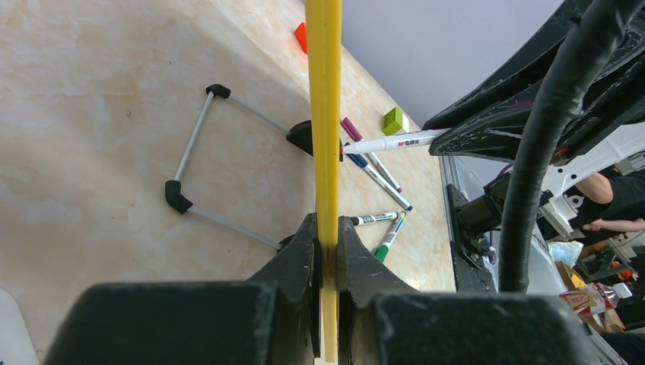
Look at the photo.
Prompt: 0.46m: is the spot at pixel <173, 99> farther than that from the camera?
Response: nope

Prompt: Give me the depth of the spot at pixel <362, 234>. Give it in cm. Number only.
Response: 38.1

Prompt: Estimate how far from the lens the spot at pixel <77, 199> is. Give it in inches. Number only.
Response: 7.6

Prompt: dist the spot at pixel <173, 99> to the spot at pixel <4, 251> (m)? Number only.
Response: 0.169

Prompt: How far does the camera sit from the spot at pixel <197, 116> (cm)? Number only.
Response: 29.8

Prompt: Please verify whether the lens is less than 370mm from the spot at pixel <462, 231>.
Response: nope

